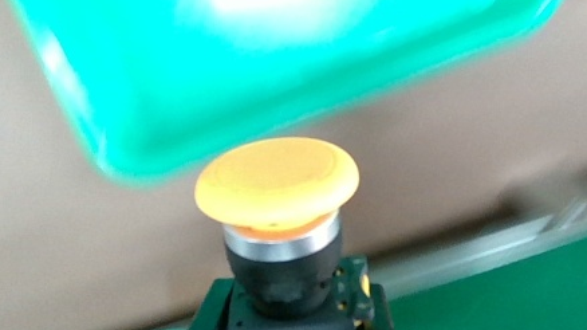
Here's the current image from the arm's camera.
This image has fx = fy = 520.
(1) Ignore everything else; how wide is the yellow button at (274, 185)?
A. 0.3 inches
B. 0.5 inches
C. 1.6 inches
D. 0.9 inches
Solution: C
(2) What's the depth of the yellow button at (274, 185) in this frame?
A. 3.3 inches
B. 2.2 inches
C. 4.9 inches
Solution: C
